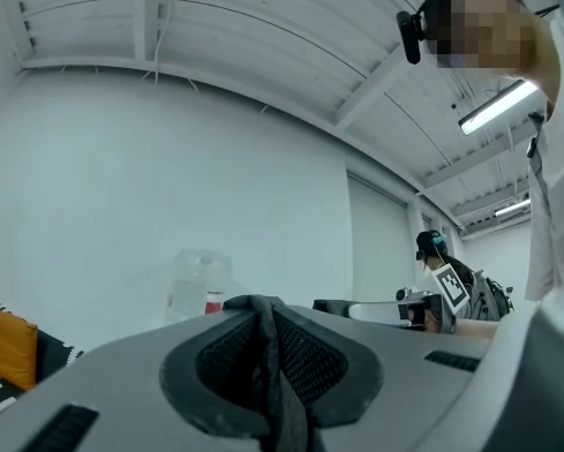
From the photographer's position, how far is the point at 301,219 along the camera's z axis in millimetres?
1308

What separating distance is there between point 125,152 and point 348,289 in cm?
194.9

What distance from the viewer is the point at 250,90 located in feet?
4.118

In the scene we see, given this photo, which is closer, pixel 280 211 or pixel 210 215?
pixel 210 215

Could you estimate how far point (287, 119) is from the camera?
5.249 ft

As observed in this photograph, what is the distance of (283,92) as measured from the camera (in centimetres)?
138.8

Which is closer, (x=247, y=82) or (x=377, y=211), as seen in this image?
(x=247, y=82)

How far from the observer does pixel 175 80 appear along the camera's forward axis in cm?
117.2

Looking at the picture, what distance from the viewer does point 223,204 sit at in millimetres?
1071

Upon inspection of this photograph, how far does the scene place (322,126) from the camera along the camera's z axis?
158.1 cm

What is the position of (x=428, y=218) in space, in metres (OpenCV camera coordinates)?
(2.887, -0.132, 2.906)

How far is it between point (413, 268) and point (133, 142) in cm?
342.4

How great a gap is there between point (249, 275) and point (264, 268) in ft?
0.350

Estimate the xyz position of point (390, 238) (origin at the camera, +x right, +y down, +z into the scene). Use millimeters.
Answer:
(1397, 160, 2067)

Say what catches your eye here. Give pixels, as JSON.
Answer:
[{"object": "dark strap", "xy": [280, 404]}]

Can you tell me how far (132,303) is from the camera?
68.7 cm

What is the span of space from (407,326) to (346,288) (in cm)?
127.2

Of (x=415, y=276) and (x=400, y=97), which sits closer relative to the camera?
(x=400, y=97)
